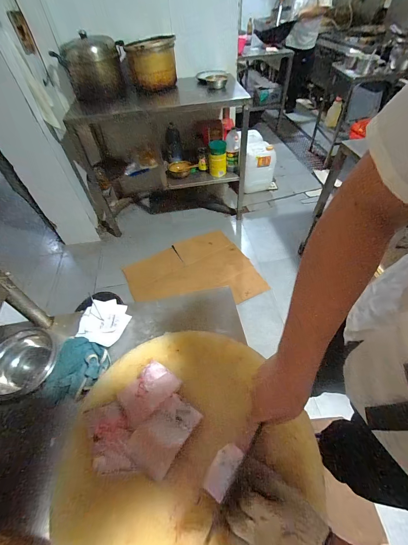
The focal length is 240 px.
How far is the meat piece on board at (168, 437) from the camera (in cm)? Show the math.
Endpoints: (188, 403), (138, 468)
Actual size ≈ 15.4 cm
Apparent size = sqrt((188 - 138)^2 + (468 - 403)^2) = 82 px
Distance = focal length * actual size / apparent size = 240 * 15.4 / 82 = 45.1 cm
